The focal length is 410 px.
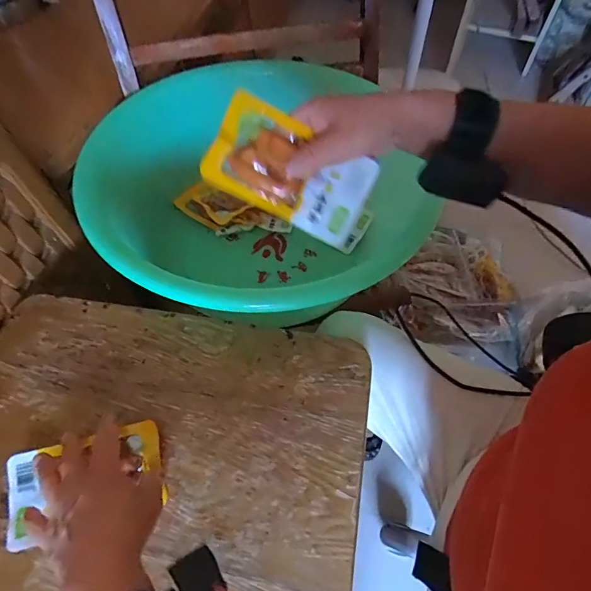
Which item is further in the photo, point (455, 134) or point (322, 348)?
point (322, 348)

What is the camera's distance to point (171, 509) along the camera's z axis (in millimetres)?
377

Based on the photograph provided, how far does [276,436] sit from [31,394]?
0.893 feet

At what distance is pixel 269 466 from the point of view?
15.52 inches

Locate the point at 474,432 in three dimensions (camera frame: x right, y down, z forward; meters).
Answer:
(0.193, 0.148, 0.441)

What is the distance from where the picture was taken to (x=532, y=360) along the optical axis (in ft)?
2.633

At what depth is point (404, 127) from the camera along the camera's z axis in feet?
1.119

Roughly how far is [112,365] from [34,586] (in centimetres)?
20.3

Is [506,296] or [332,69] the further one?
[506,296]

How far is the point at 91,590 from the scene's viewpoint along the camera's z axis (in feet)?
0.826

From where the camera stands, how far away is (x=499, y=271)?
2.985 ft

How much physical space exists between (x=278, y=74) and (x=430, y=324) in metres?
0.569

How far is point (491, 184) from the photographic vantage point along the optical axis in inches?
13.88

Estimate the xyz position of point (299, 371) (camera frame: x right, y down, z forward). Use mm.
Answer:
(4, 83, 445)

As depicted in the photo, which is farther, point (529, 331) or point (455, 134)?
point (529, 331)

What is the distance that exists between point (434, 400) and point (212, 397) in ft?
0.805

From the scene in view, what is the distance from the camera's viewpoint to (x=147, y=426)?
40.6 centimetres

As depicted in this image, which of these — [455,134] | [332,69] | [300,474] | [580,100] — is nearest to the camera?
[455,134]

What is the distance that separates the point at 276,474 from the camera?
39.0cm

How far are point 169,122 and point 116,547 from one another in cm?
59.7

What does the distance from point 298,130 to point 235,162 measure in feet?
0.201

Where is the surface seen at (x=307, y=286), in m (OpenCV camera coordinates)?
(0.013, -0.009, 0.424)

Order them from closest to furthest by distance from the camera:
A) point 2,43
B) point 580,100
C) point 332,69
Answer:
1. point 332,69
2. point 2,43
3. point 580,100
